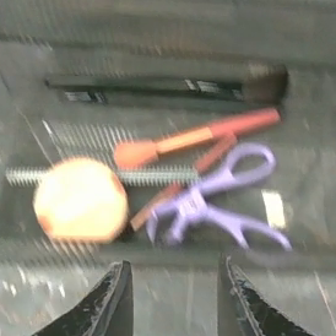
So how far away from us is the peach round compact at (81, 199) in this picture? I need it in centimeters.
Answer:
33.2 centimeters
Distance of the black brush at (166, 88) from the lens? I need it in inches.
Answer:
15.2 inches
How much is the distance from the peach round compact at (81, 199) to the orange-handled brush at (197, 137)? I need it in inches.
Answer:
3.5 inches
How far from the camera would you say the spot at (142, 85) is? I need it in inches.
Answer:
15.2 inches
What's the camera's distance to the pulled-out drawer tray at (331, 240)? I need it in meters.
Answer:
0.340 meters
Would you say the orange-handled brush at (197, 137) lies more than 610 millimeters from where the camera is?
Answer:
no
